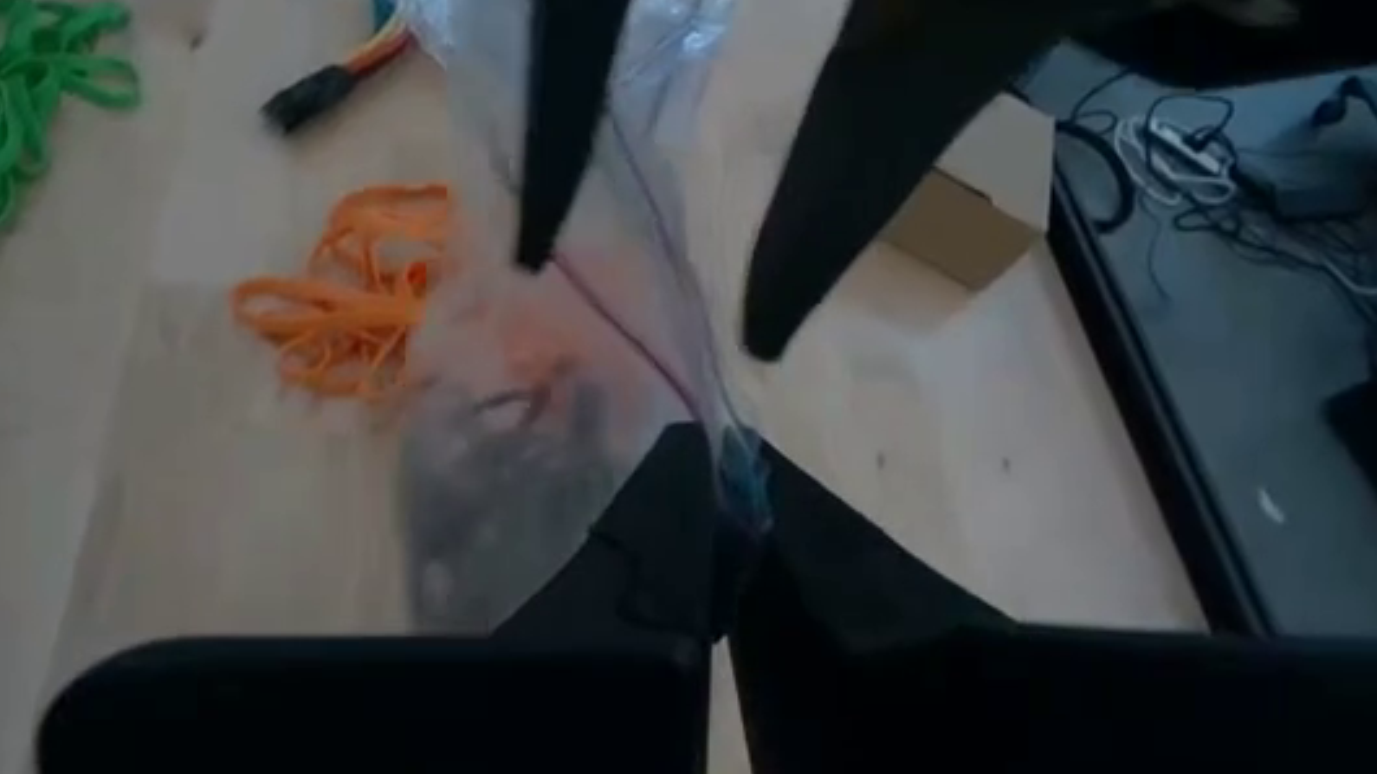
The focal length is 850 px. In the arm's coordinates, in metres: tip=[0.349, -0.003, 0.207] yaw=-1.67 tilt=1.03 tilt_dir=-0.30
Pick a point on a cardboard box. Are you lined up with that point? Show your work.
Cardboard box: at (967, 224)
Spot straight below the gripper: (449, 742)
Error right in the picture ≈ 0.231 m
Error up in the picture ≈ 0.247 m
Picture right, in the arm's axes = (cos(yaw), sin(yaw)) = (cos(-1.67), sin(-1.67)) = (-0.099, -0.995)
Picture up, in the arm's axes = (-sin(yaw), cos(yaw)) = (0.995, -0.099)
Move = error right × picture right + error up × picture up = 0.231 × (-0.099, -0.995) + 0.247 × (0.995, -0.099) = (0.223, -0.254) m
New position = tip + move = (0.349, -0.003) + (0.223, -0.254) = (0.572, -0.257) m
Length of the move = √(0.223² + (-0.254)²) = 0.338 m
Lined up (within 0.02 m)? 0.338 ≥ 0.02, so no
